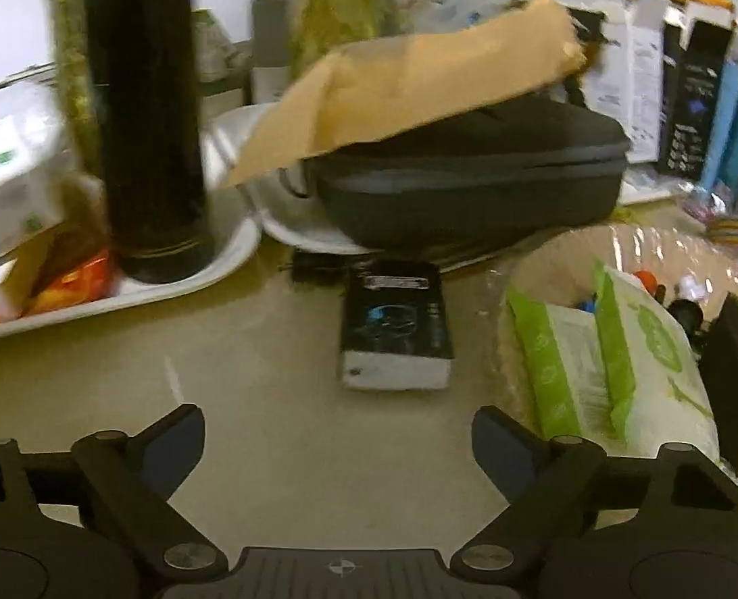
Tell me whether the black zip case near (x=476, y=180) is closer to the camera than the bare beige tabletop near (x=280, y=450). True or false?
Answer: False
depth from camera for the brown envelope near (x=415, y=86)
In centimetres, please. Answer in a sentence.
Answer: Seen from the camera, the brown envelope near (x=415, y=86) lies at a depth of 23.2 cm.
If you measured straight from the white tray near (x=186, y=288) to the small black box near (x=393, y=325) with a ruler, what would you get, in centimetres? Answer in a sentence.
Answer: The actual distance between the white tray near (x=186, y=288) and the small black box near (x=393, y=325) is close to 10.7 cm.
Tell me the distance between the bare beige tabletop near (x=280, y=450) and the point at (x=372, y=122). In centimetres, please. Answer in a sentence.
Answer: Measured point to point, the bare beige tabletop near (x=280, y=450) and the point at (x=372, y=122) are 14.9 cm apart.
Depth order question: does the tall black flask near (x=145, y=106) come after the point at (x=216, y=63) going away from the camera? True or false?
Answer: False
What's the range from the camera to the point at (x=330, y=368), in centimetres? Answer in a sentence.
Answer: The photo places the point at (x=330, y=368) at a depth of 22.8 cm.
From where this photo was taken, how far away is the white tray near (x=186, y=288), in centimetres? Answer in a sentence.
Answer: The white tray near (x=186, y=288) is at a depth of 24.4 cm.
